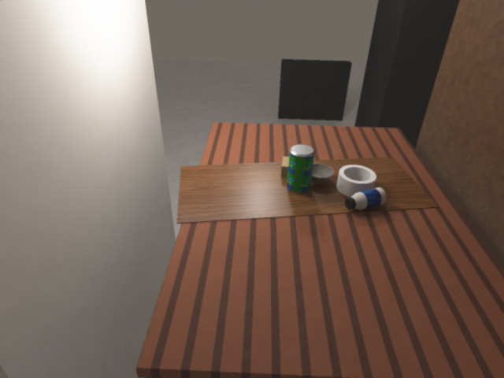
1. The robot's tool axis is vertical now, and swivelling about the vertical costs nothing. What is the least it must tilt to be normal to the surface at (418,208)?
6°.
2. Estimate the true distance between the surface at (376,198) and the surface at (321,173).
0.20 metres.
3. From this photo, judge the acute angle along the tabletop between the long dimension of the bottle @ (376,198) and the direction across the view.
23°.
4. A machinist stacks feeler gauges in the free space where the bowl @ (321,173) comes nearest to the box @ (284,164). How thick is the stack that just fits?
0.05 metres.
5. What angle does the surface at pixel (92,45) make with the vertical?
0°.
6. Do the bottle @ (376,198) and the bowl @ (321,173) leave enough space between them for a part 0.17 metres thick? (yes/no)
No.
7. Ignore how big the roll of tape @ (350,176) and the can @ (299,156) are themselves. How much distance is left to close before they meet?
0.08 metres.
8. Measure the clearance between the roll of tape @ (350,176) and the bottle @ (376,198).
0.01 metres.
